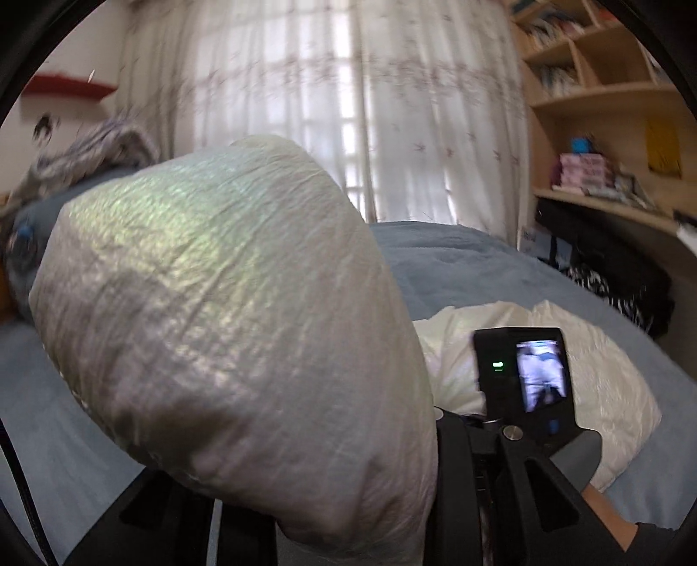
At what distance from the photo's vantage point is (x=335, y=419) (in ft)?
0.176

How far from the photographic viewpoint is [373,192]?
122.2 cm

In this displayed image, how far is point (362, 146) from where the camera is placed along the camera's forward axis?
1128 millimetres

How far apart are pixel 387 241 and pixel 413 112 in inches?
27.64

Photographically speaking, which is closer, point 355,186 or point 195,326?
point 195,326

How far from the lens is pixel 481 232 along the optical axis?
3.356 ft

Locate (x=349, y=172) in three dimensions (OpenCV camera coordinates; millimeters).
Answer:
(14, -587, 1191)

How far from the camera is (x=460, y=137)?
3.470 feet

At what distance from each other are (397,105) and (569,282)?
1.044m

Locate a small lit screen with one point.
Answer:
[540, 375]

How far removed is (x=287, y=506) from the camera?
0.045 m

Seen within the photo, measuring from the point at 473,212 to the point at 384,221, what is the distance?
463 millimetres

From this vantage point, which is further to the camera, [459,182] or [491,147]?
[459,182]

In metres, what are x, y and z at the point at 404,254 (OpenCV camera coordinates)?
(0.180, -0.127, 0.817)

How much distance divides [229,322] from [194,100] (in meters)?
1.524

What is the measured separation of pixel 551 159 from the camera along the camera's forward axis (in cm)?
89.0

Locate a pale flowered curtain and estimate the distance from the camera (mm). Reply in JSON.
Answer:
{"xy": [349, 109], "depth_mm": 1048}

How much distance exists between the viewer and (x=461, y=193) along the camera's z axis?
1210mm
